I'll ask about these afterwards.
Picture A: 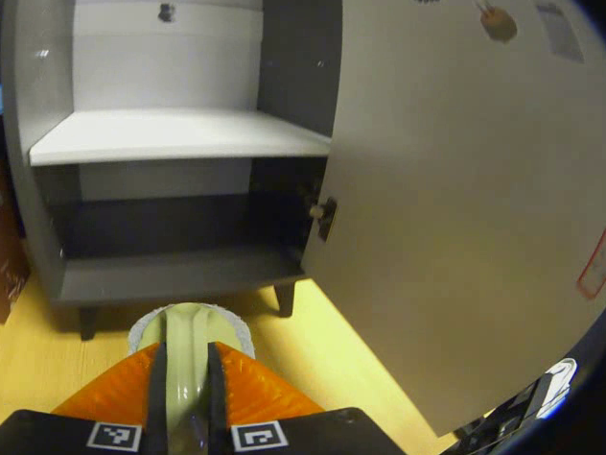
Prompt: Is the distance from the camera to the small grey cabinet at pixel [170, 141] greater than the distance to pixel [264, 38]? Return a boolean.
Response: False

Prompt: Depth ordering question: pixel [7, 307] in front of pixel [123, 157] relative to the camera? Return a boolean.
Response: False

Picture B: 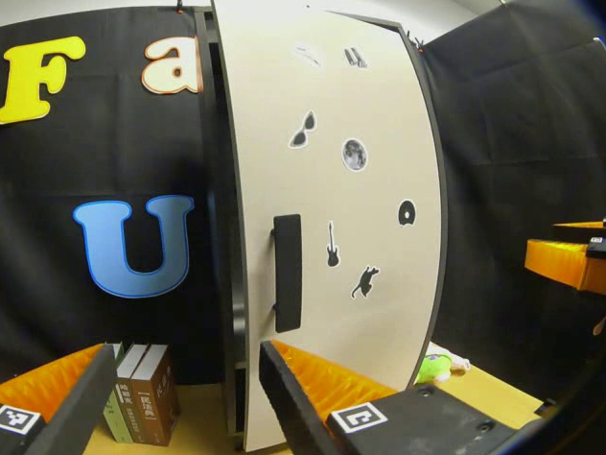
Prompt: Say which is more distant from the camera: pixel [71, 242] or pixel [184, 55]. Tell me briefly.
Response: The more distant is pixel [184, 55].

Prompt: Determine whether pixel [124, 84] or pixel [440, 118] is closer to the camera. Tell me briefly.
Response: Pixel [124, 84] is the nearer one.

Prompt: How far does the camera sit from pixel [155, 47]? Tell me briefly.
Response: I'd say 67.6 centimeters.

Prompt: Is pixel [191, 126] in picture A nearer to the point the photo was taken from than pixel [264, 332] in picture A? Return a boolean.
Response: True

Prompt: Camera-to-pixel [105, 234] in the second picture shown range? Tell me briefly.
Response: Around 65.5 centimeters.

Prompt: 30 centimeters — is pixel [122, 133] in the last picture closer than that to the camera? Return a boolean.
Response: False

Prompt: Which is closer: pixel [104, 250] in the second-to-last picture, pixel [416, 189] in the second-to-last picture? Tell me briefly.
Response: The closer one is pixel [416, 189] in the second-to-last picture.

